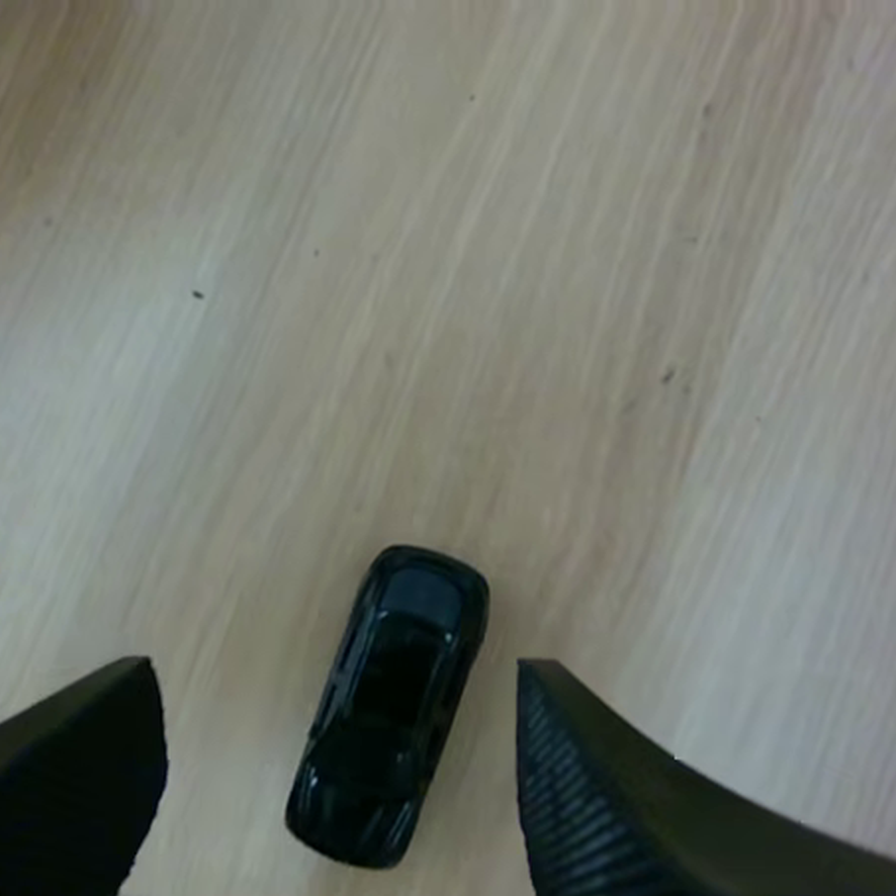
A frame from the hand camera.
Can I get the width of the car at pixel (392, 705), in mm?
Something like 27 millimetres.
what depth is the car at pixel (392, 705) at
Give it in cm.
Close to 15.4 centimetres.
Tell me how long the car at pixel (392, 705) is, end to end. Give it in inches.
That's around 2.6 inches.
